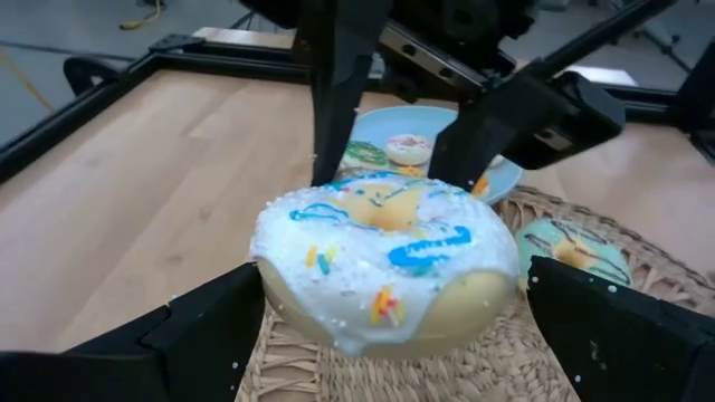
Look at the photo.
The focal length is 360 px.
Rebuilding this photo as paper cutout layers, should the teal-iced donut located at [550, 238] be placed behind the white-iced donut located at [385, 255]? Yes.
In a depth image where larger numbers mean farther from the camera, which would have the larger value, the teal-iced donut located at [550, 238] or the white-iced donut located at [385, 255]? The teal-iced donut.
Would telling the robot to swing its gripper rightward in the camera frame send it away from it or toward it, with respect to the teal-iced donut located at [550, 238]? Toward it.
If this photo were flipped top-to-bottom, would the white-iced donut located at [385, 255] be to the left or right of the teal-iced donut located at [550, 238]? Left.
